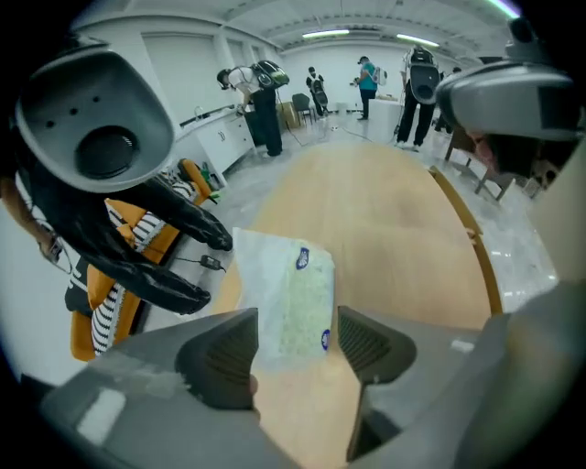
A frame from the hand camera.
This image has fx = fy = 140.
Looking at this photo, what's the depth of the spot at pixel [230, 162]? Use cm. around 151.7cm
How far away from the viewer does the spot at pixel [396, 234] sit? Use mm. around 220mm
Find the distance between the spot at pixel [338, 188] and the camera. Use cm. around 32.8cm
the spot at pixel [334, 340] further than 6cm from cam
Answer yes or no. yes
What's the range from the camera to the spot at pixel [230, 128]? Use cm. around 137.0cm
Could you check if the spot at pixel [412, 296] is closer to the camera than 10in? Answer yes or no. yes
